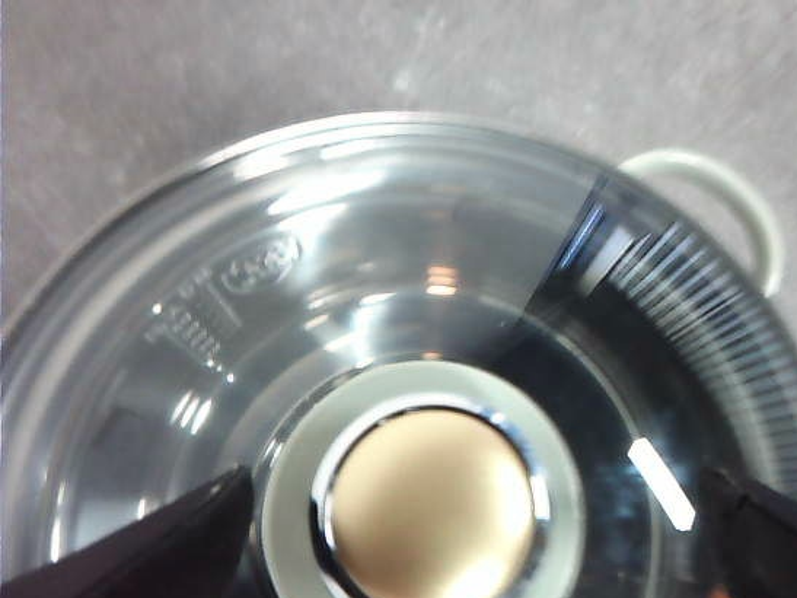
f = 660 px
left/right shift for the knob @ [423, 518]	left by 10mm
